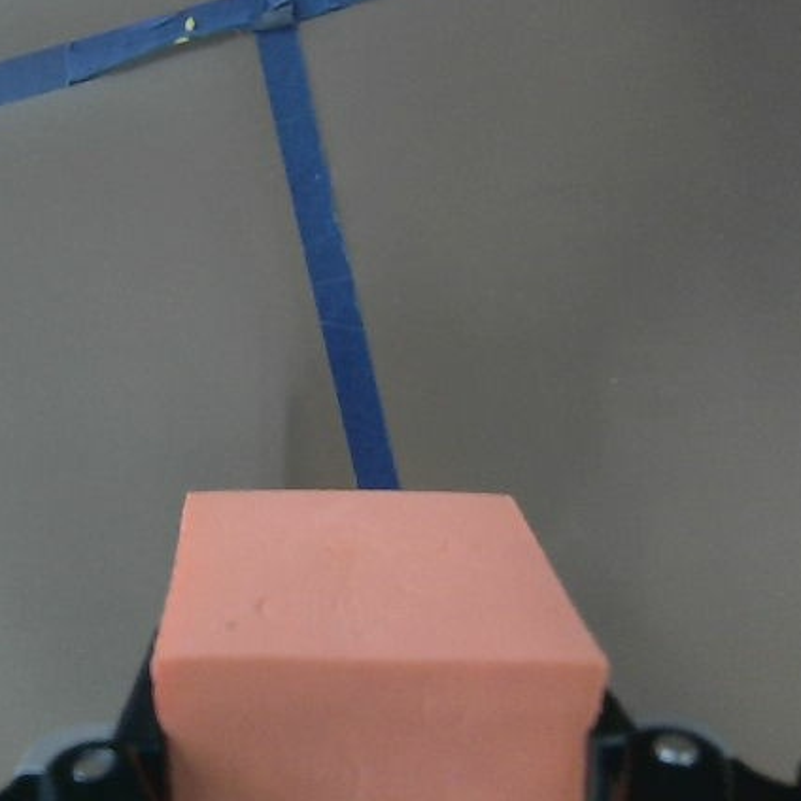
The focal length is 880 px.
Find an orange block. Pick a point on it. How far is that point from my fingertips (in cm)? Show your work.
Where the fingertips would meet: pixel (354, 666), depth ≈ 16.0 cm
Orange block: pixel (363, 645), depth ≈ 11.5 cm
Ahead = object depth − fingertip depth = 11.5 − 16.0 = -4.5 cm
Right of the fingertips ≈ -0.2 cm
Down from the fingertips ≈ -1.9 cm
Straight-line distance = √(ahead² + right² + down²) = √((-4.5)² + (-0.2)² + (-1.9)²) = 4.9 cm
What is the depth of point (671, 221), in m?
0.20
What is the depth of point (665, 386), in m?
0.20
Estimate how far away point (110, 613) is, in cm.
22.1
